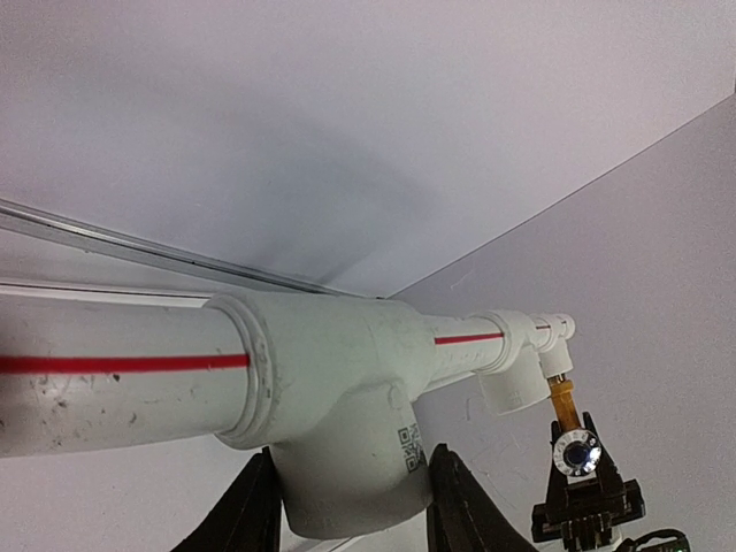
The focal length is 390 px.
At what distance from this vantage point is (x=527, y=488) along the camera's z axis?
0.623m

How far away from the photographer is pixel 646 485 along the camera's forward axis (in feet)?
1.586

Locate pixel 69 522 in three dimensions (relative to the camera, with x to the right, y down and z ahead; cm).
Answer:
(-28.6, 25.1, 25.7)

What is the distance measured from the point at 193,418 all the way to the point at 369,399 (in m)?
0.040

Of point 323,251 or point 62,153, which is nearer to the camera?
point 62,153

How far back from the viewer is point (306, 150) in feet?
1.499

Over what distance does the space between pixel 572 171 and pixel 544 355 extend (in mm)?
459

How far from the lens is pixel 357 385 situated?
0.286ft

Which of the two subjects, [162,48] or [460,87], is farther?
[460,87]

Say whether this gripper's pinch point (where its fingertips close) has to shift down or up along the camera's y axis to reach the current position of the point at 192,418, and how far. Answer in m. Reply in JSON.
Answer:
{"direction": "up", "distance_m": 0.025}

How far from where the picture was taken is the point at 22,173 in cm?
33.5

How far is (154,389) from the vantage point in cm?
5.7

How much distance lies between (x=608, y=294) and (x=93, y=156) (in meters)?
0.817

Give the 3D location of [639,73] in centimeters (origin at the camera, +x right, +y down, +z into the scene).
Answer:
(41.3, -28.7, 42.1)

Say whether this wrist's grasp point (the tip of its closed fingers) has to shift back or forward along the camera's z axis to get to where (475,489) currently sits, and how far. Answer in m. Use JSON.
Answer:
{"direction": "back", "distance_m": 0.021}

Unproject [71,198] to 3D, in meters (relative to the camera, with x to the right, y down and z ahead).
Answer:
(-0.362, -0.089, 0.399)

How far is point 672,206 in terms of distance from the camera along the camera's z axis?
555 mm

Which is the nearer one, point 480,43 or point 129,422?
point 129,422

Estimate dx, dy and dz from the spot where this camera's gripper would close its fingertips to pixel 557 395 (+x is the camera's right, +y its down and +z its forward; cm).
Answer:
(17.4, 5.9, 20.8)

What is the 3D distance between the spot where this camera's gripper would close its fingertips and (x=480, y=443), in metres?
0.722

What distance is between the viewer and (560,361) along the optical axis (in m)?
0.306

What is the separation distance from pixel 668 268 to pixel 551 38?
46.2 centimetres

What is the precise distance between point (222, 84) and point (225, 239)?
10.87 inches

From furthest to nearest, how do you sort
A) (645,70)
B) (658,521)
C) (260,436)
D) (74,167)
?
(658,521) > (645,70) > (74,167) > (260,436)

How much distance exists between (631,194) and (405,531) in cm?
75.4

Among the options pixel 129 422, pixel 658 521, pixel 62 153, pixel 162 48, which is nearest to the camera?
pixel 129 422

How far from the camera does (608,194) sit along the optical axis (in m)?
0.643
